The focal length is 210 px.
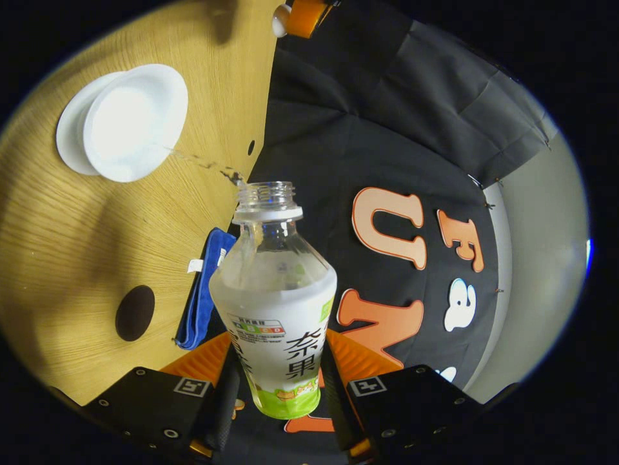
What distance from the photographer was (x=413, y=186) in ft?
2.573

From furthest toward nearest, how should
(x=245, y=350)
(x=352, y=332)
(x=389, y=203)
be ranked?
(x=389, y=203) > (x=352, y=332) > (x=245, y=350)

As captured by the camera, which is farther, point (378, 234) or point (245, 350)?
point (378, 234)

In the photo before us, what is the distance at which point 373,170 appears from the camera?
29.83 inches

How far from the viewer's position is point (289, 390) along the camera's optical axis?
0.094 metres

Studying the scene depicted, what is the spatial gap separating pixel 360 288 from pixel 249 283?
57.5 cm

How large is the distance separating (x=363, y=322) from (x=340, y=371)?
0.548 meters

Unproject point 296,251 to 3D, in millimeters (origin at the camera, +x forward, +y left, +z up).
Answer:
(88, 6, -9)

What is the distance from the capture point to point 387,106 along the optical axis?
2.242 feet

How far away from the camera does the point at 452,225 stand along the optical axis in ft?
2.574

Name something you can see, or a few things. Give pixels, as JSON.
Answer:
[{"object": "water bottle", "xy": [275, 304]}]

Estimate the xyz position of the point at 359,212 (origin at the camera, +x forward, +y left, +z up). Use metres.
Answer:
(0.682, -0.170, 0.077)

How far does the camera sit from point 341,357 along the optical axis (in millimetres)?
95

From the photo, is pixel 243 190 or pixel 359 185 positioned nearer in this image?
pixel 243 190

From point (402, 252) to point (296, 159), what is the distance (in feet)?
1.733

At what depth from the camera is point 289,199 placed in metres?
0.090

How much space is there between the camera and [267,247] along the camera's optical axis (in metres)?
0.085

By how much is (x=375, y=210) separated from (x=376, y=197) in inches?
2.52
